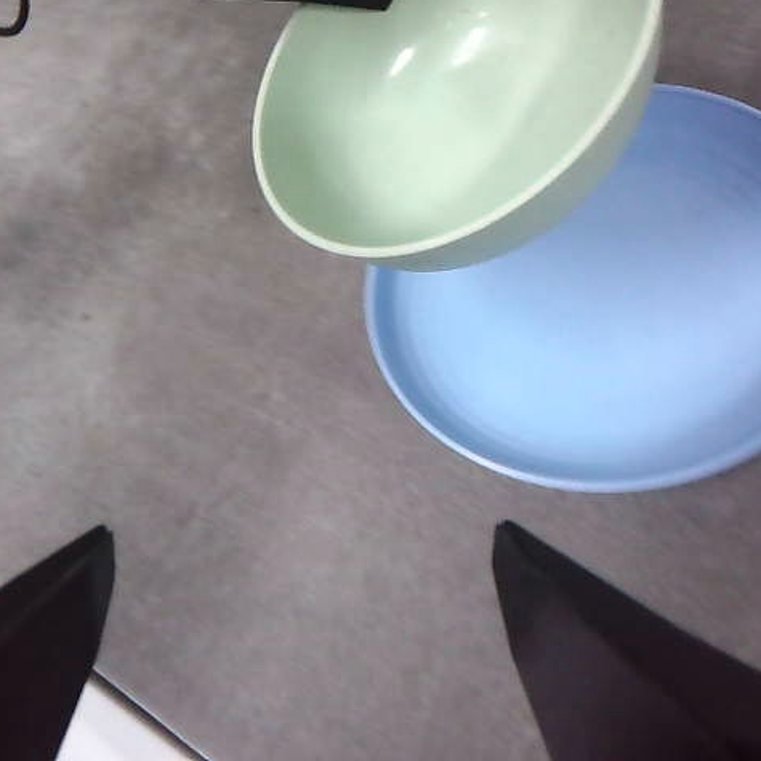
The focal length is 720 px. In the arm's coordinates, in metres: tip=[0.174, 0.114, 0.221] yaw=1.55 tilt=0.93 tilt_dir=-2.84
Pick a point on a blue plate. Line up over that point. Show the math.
Blue plate: pixel (611, 329)
Spot straight below the gripper: (496, 671)
Gap right in the picture ≈ 0.068 m
Gap up in the picture ≈ 0.140 m
Picture right, in the arm's axes = (cos(yaw), sin(yaw)) = (cos(1.55), sin(1.55)) = (0.021, 1.000)
Picture up, in the arm's axes = (-sin(yaw), cos(yaw)) = (-1.000, 0.021)
Move = gap right × picture right + gap up × picture up = 0.068 × (0.021, 1.000) + 0.140 × (-1.000, 0.021) = (-0.139, 0.071) m
New position = tip + move = (0.174, 0.114) + (-0.139, 0.071) = (0.035, 0.185) m
Distance to move = √((-0.139)² + 0.071²) = 0.156 m
Already lined up (within 0.02 m)? 0.156 ≥ 0.02, so no
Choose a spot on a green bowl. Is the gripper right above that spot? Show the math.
Green bowl: pixel (450, 122)
Spot straight below the gripper: (496, 671)
Gap right in the picture ≈ 0.021 m (measured parallel to the ground, though from here the point appears left of the landing spot)
Gap up in the picture ≈ 0.187 m
Picture right, in the arm's axes = (cos(yaw), sin(yaw)) = (cos(1.55), sin(1.55)) = (0.021, 1.000)
Picture up, in the arm's axes = (-sin(yaw), cos(yaw)) = (-1.000, 0.021)
Move = gap right × picture right + gap up × picture up = 0.021 × (0.021, 1.000) + 0.187 × (-1.000, 0.021) = (-0.187, 0.025) m
New position = tip + move = (0.174, 0.114) + (-0.187, 0.025) = (-0.013, 0.139) m
Distance to move = √((-0.187)² + 0.025²) = 0.189 m
Lined up (within 0.02 m)? 0.189 ≥ 0.02, so no
